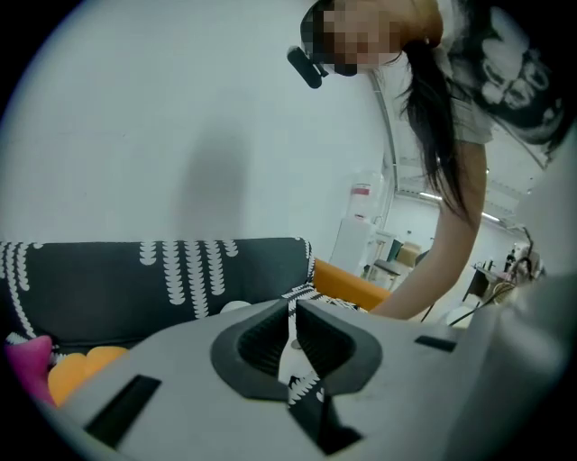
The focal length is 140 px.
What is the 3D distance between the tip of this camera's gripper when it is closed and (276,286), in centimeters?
55.2

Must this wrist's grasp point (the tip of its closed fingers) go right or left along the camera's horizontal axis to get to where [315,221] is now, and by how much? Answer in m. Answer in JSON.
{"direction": "right", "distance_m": 0.165}

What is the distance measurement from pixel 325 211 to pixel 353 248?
52.2cm

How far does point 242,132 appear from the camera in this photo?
0.414 m

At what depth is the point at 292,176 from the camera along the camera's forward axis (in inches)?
26.12

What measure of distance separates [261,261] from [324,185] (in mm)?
660

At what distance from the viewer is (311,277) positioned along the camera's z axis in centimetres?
80.9

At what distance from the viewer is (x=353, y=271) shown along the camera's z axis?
1.219 meters

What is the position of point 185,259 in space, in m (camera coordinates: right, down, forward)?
(-0.316, 0.086, 0.348)

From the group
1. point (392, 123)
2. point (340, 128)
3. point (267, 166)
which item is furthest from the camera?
point (392, 123)

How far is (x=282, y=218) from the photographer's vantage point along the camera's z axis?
2.287 ft

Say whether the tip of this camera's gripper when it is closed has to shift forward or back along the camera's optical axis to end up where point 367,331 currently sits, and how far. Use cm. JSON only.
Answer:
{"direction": "back", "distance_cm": 5.4}

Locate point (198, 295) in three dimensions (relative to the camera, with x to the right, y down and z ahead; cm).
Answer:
(-29.2, 20.7, 36.5)

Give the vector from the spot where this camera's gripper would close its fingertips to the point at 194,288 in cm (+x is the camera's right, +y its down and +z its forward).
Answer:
(-30.8, 12.6, 24.7)

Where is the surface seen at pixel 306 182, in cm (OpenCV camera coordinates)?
(9.7, -28.5, 75.7)

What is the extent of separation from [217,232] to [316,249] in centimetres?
78.9

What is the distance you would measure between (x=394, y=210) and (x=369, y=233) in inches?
204.38

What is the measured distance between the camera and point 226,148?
397 mm

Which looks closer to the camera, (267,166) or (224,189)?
(224,189)

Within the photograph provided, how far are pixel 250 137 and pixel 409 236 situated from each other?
6275mm

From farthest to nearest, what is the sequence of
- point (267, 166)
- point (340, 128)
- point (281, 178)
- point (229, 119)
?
point (340, 128) → point (281, 178) → point (267, 166) → point (229, 119)

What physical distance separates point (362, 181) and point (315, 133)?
806 mm

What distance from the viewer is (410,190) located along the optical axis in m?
4.189

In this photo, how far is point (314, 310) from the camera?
8.1cm

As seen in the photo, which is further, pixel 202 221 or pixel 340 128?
pixel 340 128

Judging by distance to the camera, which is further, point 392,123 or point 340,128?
point 392,123

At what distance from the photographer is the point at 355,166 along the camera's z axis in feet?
3.936
